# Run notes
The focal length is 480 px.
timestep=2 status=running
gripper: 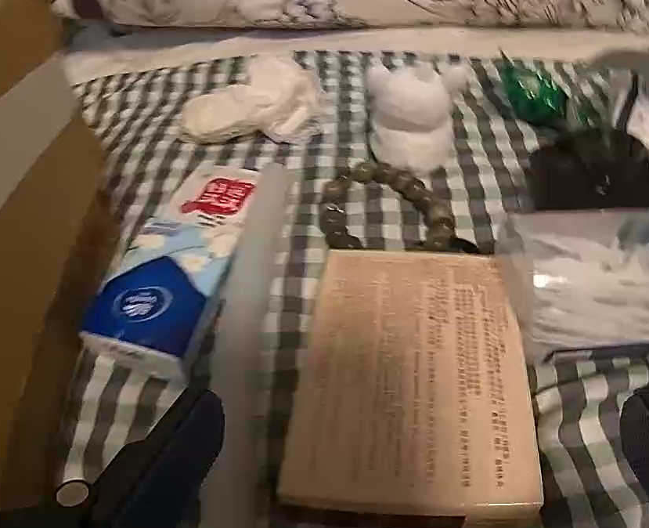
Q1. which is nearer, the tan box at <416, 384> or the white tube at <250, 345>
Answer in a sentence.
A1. Looking at the tan box at <416, 384> and the white tube at <250, 345>, the camera sits closer to the tan box.

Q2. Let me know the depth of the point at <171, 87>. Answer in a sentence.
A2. The camera is separated from the point at <171, 87> by 14.7 inches.

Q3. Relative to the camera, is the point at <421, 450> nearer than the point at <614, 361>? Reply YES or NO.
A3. YES

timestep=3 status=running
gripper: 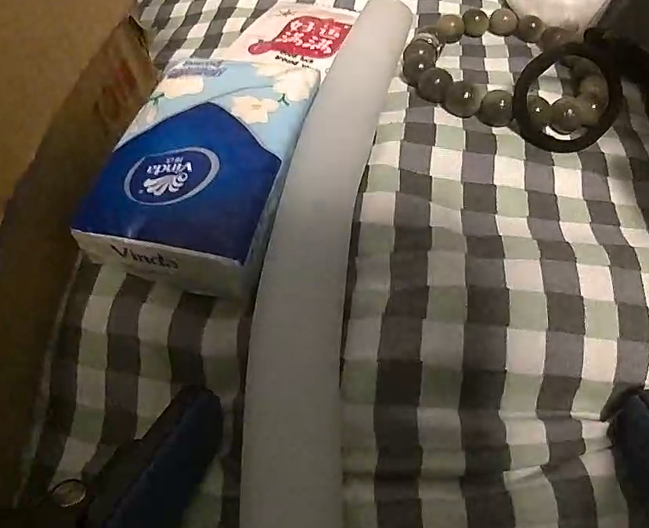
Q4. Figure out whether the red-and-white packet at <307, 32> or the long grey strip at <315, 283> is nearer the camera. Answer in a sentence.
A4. Out of the long grey strip at <315, 283> and the red-and-white packet at <307, 32>, closest to the camera is the long grey strip.

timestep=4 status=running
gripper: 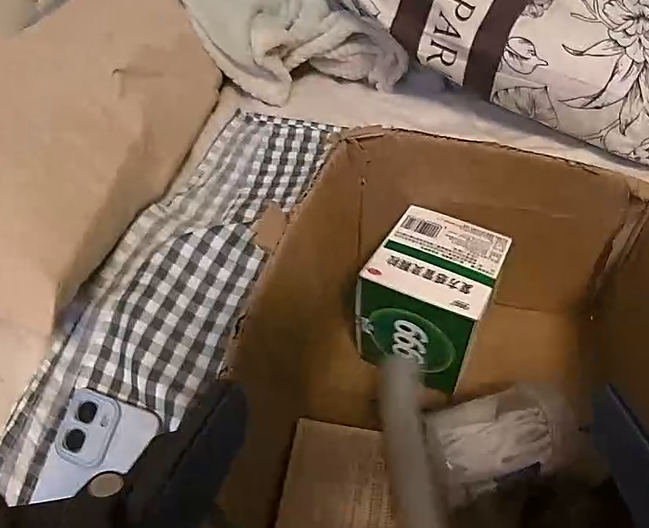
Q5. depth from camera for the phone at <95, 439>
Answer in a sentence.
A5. The phone at <95, 439> has a depth from the camera of 11.9 inches.

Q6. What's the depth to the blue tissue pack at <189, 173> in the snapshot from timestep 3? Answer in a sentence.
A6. The camera is separated from the blue tissue pack at <189, 173> in the snapshot from timestep 3 by 4.7 inches.

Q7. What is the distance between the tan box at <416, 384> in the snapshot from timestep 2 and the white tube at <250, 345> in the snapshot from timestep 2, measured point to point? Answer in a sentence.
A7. The real-world distance between the tan box at <416, 384> in the snapshot from timestep 2 and the white tube at <250, 345> in the snapshot from timestep 2 is approximately 3.2 inches.

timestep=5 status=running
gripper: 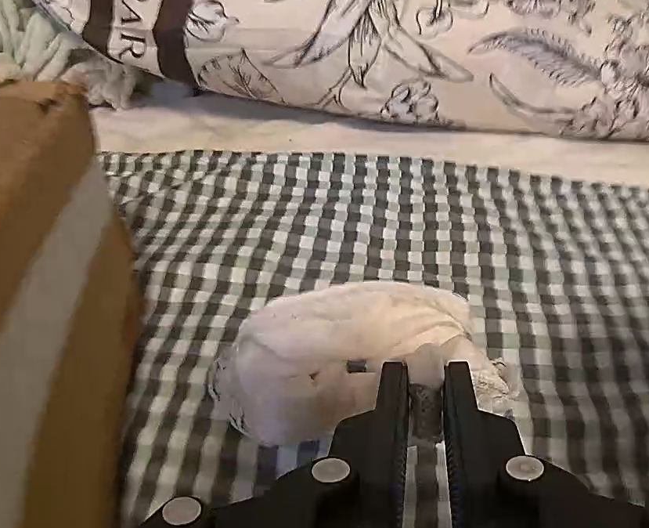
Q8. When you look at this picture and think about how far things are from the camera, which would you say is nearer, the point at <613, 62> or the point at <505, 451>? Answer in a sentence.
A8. Between the point at <613, 62> and the point at <505, 451>, the one closer to the camera is the point at <505, 451>.

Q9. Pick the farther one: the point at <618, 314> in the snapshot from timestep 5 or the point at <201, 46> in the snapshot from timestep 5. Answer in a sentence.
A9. When the point at <618, 314> in the snapshot from timestep 5 and the point at <201, 46> in the snapshot from timestep 5 are compared by camera distance, the farther is the point at <201, 46> in the snapshot from timestep 5.

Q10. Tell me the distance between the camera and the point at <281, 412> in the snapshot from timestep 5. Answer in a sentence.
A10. Along the camera's viewing axis, the point at <281, 412> in the snapshot from timestep 5 is 5.2 inches out.

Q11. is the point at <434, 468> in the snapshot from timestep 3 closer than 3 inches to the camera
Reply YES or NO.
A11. NO

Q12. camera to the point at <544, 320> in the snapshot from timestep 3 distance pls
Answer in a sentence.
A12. The photo places the point at <544, 320> in the snapshot from timestep 3 at a depth of 4.1 inches.

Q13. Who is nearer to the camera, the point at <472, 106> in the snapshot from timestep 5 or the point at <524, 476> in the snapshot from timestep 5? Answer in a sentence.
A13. Measured from the camera, the closer of the point at <472, 106> in the snapshot from timestep 5 and the point at <524, 476> in the snapshot from timestep 5 is the point at <524, 476> in the snapshot from timestep 5.

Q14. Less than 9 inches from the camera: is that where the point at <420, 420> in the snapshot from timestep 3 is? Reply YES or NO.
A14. YES

